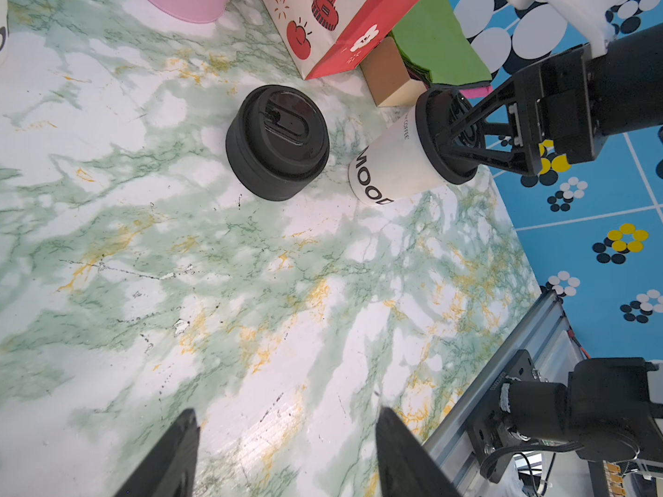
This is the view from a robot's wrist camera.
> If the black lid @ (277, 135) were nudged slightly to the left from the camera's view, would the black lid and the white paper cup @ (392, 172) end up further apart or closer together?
further apart
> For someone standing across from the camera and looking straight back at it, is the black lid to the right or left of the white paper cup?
right
